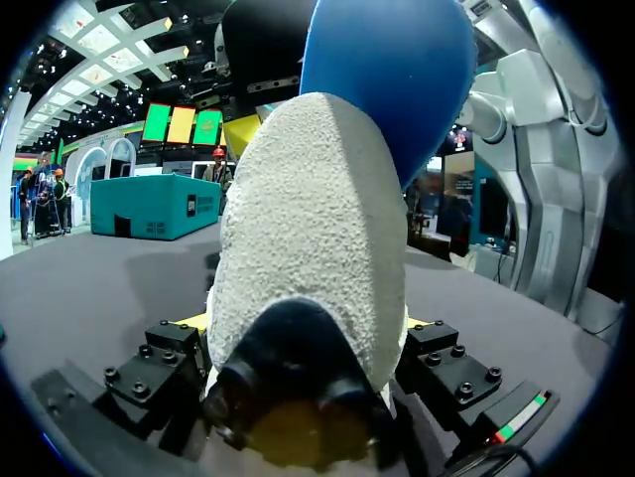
range to the spot at pixel (x=192, y=218) = 47.9 cm.
distance between the spot at pixel (x=451, y=318) and the spot at pixel (x=418, y=335) = 15.2 cm.
nearer to lens (the spot at pixel (x=366, y=345) / the spot at pixel (x=428, y=275)) = The spot at pixel (x=366, y=345).
farther item, the spot at pixel (x=418, y=335) vs the spot at pixel (x=451, y=318) = The spot at pixel (x=451, y=318).
estimated depth of the spot at pixel (x=214, y=241) = 41.6 cm.
line length the spot at pixel (x=214, y=241) to the spot at pixel (x=429, y=270) = 43.1 cm.
